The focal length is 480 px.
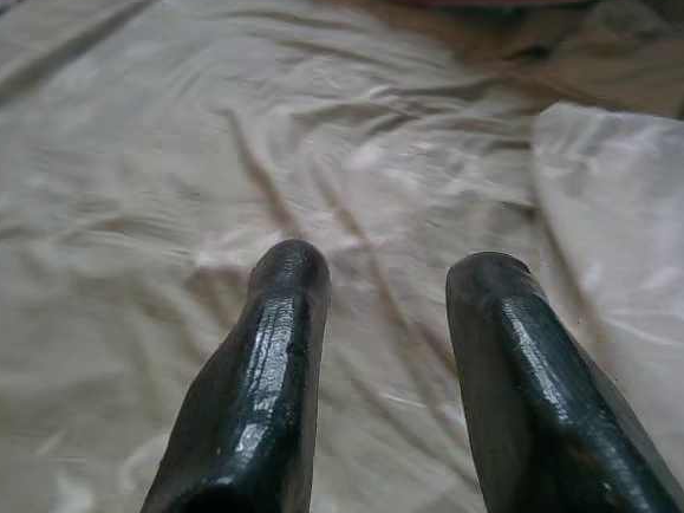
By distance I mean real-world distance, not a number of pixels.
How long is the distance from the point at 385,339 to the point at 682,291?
0.784ft

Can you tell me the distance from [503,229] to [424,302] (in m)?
0.147

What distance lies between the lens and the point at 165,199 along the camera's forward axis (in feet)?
1.741

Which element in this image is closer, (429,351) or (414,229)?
(429,351)

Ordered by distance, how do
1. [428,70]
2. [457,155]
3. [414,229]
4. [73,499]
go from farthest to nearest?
1. [428,70]
2. [457,155]
3. [414,229]
4. [73,499]

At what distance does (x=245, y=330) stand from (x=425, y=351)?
0.377m

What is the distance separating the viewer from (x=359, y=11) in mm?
825

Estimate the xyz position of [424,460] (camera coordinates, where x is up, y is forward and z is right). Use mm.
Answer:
(-161, 374, 65)

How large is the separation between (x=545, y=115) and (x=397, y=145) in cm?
18.3

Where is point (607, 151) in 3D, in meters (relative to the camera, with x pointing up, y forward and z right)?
(0.105, 0.465, 0.267)

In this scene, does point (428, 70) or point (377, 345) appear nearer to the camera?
point (377, 345)

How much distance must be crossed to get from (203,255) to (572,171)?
38.5 cm

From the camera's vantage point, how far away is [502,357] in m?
0.068

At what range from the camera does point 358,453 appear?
14.80 inches

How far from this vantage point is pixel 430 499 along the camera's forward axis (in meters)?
0.356

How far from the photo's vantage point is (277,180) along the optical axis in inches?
21.76

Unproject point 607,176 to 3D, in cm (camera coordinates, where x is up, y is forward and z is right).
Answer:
(7.6, 44.2, 25.3)

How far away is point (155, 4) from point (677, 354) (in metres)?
0.882

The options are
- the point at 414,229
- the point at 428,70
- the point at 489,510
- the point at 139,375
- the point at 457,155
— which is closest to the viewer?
the point at 489,510

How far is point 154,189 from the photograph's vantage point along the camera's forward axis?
1.769 ft

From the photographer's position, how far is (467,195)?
564mm

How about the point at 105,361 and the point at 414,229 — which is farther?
the point at 414,229

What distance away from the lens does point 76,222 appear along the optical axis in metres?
0.500
